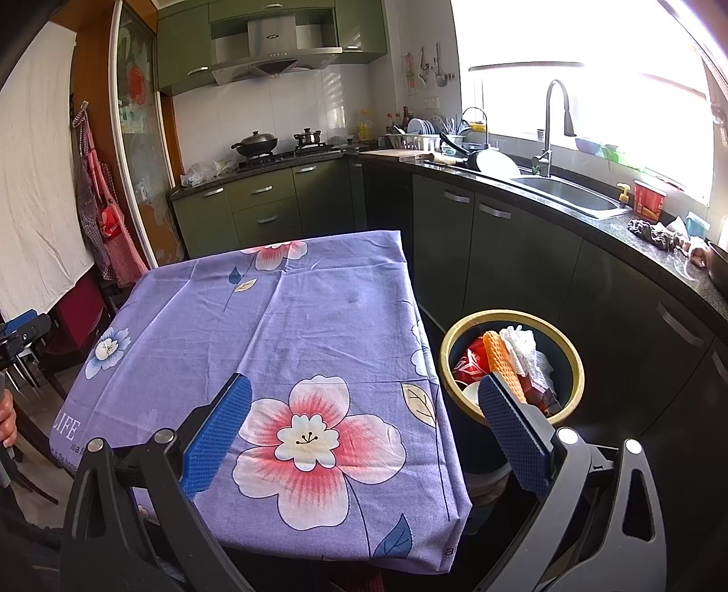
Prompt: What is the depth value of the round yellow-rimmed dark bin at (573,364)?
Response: About 33.0 cm from the camera.

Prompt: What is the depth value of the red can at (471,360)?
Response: About 39.2 cm from the camera.

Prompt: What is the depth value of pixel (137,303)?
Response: About 48.6 cm from the camera.

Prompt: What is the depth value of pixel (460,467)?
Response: About 20.9 cm from the camera.

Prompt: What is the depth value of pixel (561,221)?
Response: About 52.4 cm from the camera.

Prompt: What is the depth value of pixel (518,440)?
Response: About 7.3 cm from the camera.

